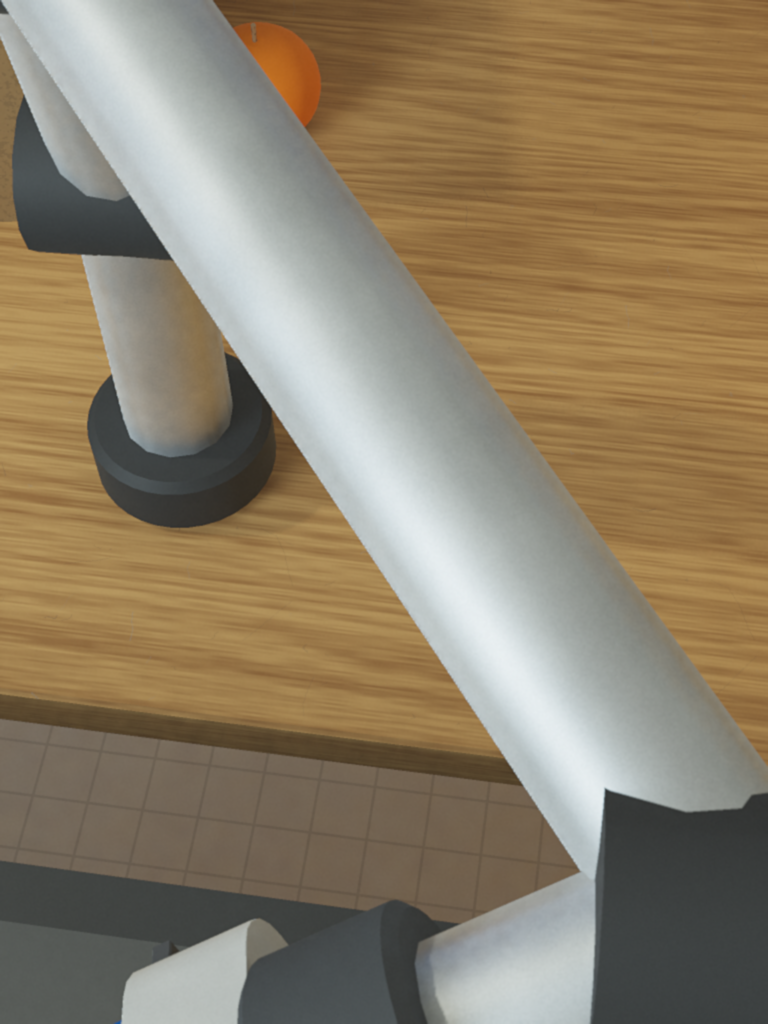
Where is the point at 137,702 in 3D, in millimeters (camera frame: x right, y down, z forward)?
(-104, 80, 694)

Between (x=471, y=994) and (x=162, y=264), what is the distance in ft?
1.121

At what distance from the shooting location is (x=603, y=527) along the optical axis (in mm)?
736

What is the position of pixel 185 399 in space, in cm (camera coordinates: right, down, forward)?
(-8.3, -4.7, 68.7)

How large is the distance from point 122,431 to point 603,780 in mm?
415

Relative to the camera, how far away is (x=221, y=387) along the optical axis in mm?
703

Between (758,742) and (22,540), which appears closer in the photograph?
(758,742)

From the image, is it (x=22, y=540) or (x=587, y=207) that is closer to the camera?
(x=22, y=540)

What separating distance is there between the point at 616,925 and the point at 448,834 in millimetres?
1044

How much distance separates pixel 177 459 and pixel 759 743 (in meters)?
0.275

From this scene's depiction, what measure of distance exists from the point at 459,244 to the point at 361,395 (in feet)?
1.489

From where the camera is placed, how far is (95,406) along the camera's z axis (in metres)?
0.735

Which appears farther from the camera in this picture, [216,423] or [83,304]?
[83,304]

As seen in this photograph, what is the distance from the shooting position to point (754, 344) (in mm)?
791

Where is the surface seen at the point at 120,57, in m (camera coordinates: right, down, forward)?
(-0.068, -0.118, 0.427)

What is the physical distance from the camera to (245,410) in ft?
2.401

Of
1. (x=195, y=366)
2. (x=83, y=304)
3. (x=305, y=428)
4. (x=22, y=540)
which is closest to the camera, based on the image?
(x=305, y=428)

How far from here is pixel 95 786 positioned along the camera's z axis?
1.395 meters

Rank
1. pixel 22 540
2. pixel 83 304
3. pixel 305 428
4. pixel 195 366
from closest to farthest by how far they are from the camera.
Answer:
pixel 305 428 → pixel 195 366 → pixel 22 540 → pixel 83 304

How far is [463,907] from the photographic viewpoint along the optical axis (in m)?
1.332

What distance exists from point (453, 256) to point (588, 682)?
19.34 inches

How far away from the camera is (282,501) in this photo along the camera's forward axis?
747mm

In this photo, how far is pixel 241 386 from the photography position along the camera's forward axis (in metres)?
0.739
